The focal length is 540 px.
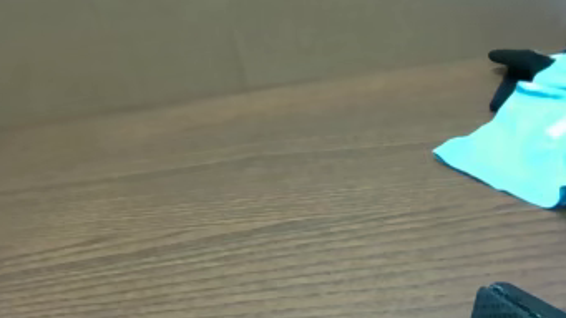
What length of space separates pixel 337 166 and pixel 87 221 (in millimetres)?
226

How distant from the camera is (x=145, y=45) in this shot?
0.612m

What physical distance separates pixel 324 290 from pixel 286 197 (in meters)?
0.111

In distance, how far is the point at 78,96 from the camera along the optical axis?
649 millimetres

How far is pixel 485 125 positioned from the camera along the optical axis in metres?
0.483

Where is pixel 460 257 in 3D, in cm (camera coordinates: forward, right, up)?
(36.6, 11.2, -6.2)

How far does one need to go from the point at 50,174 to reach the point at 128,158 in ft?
0.289

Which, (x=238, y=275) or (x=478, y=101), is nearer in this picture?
(x=238, y=275)

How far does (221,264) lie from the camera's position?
394mm

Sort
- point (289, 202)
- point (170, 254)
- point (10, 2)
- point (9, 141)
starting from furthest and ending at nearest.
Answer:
point (9, 141), point (10, 2), point (289, 202), point (170, 254)

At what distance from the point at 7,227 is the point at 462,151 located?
0.409m

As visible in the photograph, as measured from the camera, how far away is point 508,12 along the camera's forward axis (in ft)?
1.922

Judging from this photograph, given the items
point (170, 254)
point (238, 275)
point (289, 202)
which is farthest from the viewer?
point (289, 202)

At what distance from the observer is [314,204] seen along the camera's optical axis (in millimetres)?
438

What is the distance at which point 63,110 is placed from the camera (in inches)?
25.96

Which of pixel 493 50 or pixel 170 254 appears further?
pixel 493 50

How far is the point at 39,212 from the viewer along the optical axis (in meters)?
0.495

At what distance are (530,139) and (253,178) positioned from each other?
0.227 metres

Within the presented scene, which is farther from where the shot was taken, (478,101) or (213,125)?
(213,125)

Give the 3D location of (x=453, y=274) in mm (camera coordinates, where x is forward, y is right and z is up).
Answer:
(354, 104, -70)

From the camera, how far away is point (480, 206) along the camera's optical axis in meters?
0.406

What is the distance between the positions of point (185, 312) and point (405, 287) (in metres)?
0.142

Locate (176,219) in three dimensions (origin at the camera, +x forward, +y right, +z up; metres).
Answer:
(0.449, -0.090, -0.050)
